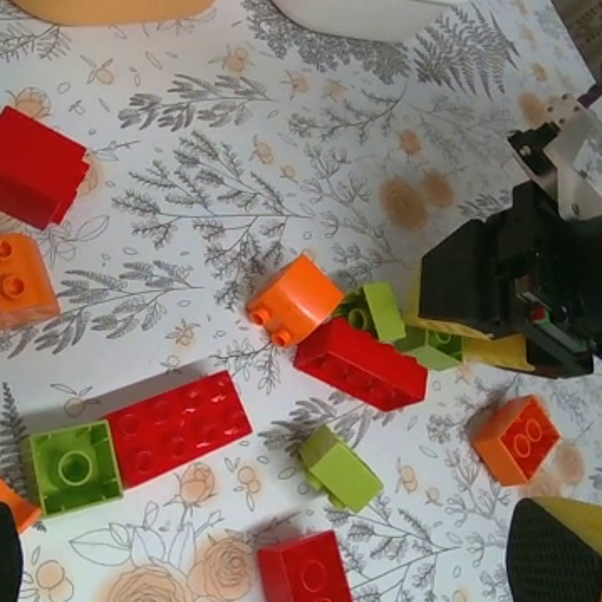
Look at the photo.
Were the wrist camera rolled upside down about its lens axis, would the orange brick near 515,441 show up to the right or left of the green brick near 71,465?
Answer: left
From the camera's view, is it untrue that the orange brick near 515,441 is not to the right of the green brick near 71,465?
Answer: yes
Applying a synthetic depth-of-field filter focused right near the lens, which would lose more detail, the orange lego near 4,265 or the orange brick near 515,441?
Answer: the orange brick
Scanning the photo from top to bottom, do you reach the orange lego near 4,265 after the green brick near 71,465?
Answer: no
Flicking between left and right images of a stereo camera here, which would appear to jump less: the orange brick near 515,441 or the green brick near 71,465?
Answer: the orange brick
